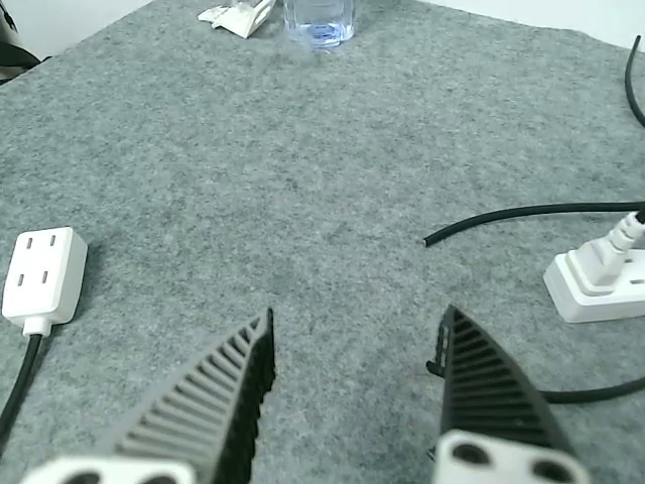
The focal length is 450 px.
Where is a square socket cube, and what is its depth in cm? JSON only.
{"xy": [40, 271], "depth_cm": 22.7}
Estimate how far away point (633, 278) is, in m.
0.212
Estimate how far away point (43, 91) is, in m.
0.361
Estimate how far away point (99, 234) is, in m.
0.265
